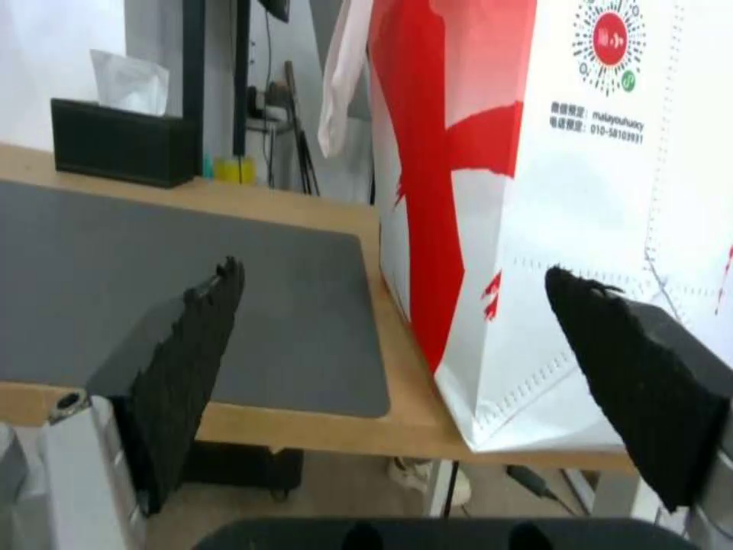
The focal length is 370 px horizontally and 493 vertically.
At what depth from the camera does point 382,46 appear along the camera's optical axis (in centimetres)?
28.7

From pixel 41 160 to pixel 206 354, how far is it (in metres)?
0.857

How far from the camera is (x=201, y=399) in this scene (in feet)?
0.310

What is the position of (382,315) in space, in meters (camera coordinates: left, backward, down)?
(-0.018, -0.387, 0.032)

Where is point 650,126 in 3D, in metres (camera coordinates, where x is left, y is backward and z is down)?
(-0.164, -0.208, -0.064)

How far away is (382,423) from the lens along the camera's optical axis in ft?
0.845

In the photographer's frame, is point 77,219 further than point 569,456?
Yes

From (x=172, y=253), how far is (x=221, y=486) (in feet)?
3.264

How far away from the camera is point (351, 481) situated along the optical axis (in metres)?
1.372

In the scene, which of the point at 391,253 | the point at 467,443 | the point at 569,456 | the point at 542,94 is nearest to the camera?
the point at 542,94

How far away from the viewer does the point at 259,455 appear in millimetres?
1257

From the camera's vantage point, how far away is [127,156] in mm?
666

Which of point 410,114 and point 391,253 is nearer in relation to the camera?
point 410,114

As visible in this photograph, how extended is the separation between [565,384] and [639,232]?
0.081 m

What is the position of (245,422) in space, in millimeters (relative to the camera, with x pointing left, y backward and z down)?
(80, -248, 74)

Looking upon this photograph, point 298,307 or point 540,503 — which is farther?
point 540,503

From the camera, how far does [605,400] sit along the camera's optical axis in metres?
0.098

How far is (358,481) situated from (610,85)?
135.8 cm

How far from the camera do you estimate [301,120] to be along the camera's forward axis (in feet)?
8.962

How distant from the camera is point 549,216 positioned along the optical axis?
0.211 metres

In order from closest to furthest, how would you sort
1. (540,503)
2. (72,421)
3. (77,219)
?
(72,421), (77,219), (540,503)

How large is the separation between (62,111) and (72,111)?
0.049 ft

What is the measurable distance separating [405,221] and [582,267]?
0.118 m
